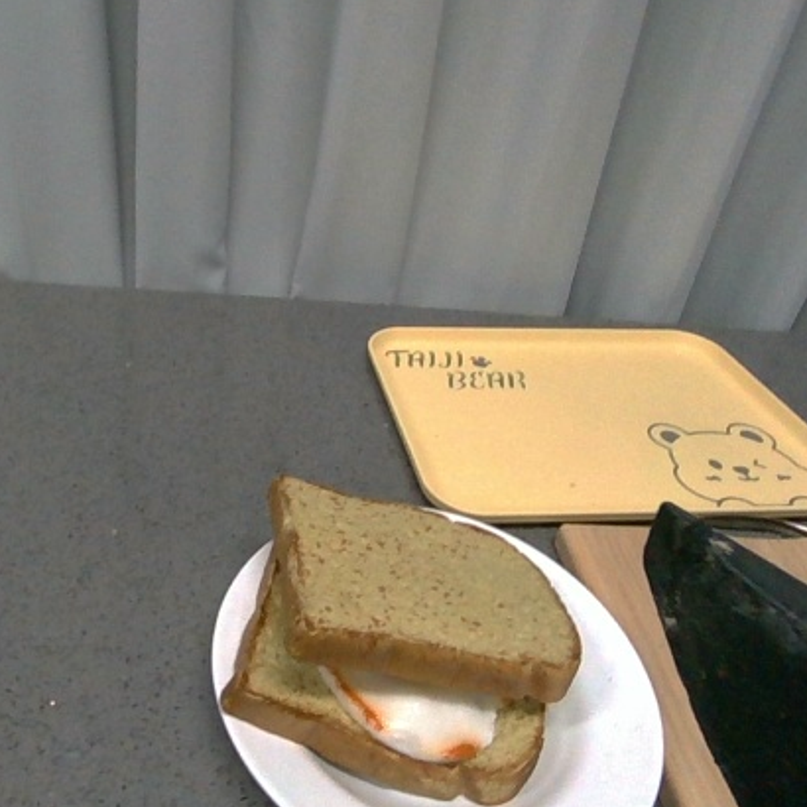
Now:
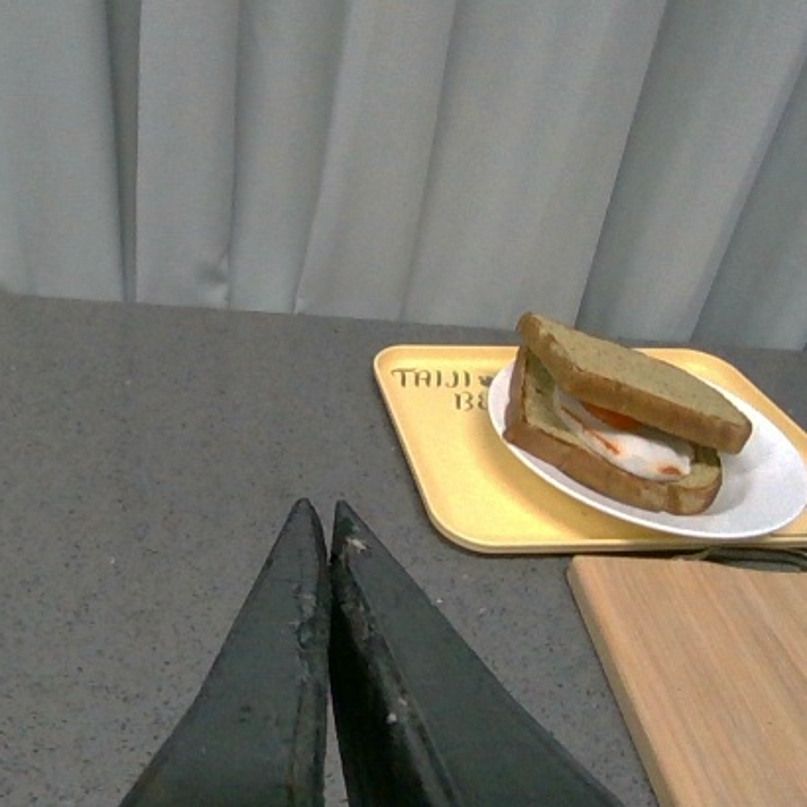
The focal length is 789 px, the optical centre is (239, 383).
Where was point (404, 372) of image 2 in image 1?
[398, 354]
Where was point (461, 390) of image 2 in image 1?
[454, 370]
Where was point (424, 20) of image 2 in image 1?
[415, 8]
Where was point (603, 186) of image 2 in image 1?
[591, 170]
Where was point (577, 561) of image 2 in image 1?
[564, 530]
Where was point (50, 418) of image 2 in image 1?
[52, 398]
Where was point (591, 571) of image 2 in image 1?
[577, 539]
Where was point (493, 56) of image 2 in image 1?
[482, 42]
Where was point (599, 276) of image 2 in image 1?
[589, 259]
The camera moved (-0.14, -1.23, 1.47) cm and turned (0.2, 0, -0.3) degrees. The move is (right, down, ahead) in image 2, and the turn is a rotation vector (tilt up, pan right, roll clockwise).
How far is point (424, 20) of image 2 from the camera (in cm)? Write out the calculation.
Match in image 1: (415, 8)
Lens distortion: small
Corrected for the turn = (415, 8) rotated by (-0.2, 0, 0.3) degrees = (417, 12)
Parallax in y = 12 − 20 = -8 px, too small to triangulate
Depth by eye ≈ 56.9 cm
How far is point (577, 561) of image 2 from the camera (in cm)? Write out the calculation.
Match in image 1: (564, 530)
Lens distortion: small
Corrected for the turn = (564, 530) rotated by (-0.2, 0, 0.3) degrees = (563, 535)
Parallax in y = 535 − 561 = -26 px
Pixels from centre = 535 − 383 = 152 px
Depth = (focal length × move down − pixels from centre × move ahead) ÷ parallax = (789 × (-1.23) − 152 × 1.47) ÷ (-26) = (-970.47 − 223.44) ÷ (-26) = -1193.91 ÷ (-26) = 45.9 cm
